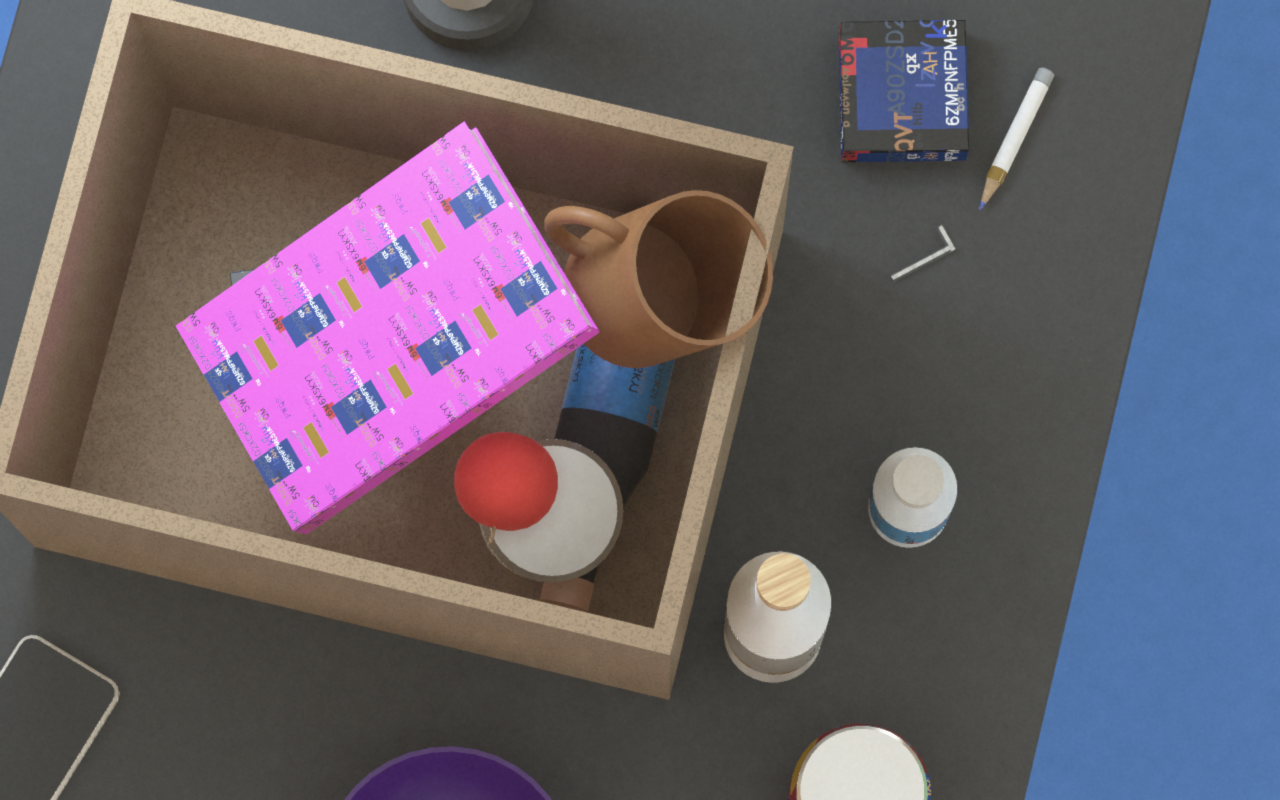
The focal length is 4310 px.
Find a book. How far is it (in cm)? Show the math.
Position in the image: (386, 328)
Endpoints: (236, 430), (534, 225)
Span in pixels = sqrt((534 - 236)**2 + (430 - 225)**2) = 362 px
Actual span ~ 21.2 cm
Distance = focal length * actual span / span in pixels = 4310 * 21.2 / 362 = 252.4 cm
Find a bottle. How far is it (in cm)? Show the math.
Position in the image: (912, 497)
Endpoints: (873, 484), (951, 510)
Span in pixels = sqrt((951 - 873)**2 + (510 - 484)**2) = 82 px
Actual span ~ 4.9 cm
Distance = focal length * actual span / span in pixels = 4310 * 4.9 / 82 = 257.5 cm
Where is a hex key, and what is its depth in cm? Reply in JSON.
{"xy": [928, 258], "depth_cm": 266.4}
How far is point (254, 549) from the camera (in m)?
2.415
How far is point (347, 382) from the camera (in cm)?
246.5
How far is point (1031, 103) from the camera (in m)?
2.675
